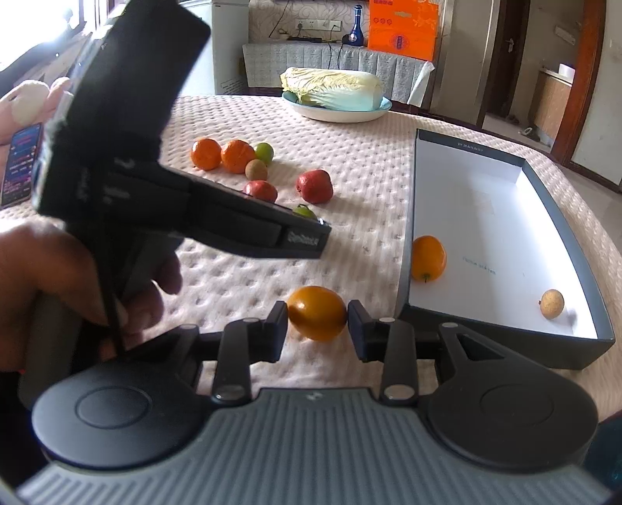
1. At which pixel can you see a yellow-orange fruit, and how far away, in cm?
(317, 313), 12.7 centimeters
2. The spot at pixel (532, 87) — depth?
about 231.3 centimeters
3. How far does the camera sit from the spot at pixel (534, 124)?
about 241.6 centimeters
